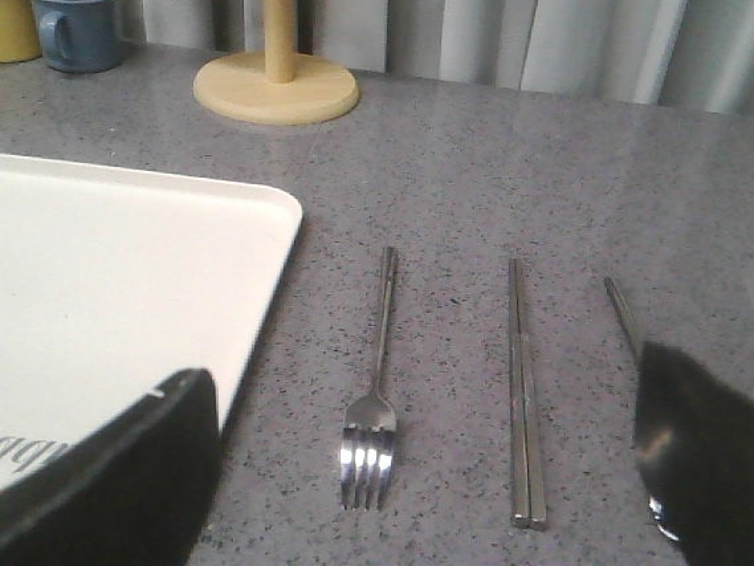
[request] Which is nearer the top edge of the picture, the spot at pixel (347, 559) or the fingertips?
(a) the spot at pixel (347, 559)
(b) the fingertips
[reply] b
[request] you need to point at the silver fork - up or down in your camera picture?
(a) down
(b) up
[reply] a
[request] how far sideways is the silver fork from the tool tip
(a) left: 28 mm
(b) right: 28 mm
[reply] a
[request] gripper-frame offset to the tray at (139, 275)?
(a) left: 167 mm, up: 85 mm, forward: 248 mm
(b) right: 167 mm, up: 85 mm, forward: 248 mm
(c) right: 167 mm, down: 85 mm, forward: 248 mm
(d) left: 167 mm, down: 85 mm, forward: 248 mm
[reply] d
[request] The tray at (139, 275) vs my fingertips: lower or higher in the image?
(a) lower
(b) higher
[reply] b
